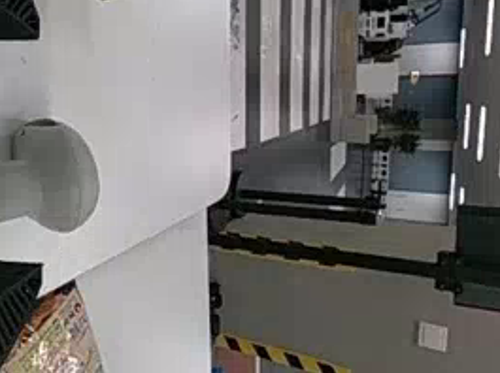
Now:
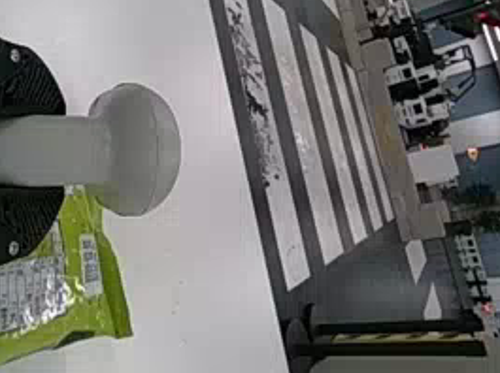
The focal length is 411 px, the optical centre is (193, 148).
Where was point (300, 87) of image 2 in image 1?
out of view
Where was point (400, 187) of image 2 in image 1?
[343, 92]
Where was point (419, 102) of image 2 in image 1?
[384, 16]
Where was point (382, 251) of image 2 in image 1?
[311, 145]
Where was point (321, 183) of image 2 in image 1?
[274, 67]
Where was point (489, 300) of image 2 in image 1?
[383, 207]
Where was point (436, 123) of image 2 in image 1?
[393, 41]
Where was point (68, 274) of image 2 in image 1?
out of view
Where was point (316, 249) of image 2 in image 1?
[255, 126]
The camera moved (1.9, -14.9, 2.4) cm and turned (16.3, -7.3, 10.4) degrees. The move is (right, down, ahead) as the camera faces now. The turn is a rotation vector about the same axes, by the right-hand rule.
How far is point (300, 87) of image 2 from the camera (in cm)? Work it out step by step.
In image 1: out of view, so can't triangulate
Estimated depth ~ 363.0 cm
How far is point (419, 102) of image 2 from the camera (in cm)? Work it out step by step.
In image 1: (384, 16)
Lens distortion: small
Without the rotation = (384, 16) rotated by (-16.3, 7.3, -10.4) degrees = (420, 96)
Disparity in y = 96 - 102 = -6 px, too small to triangulate
Estimated depth ~ 819.6 cm
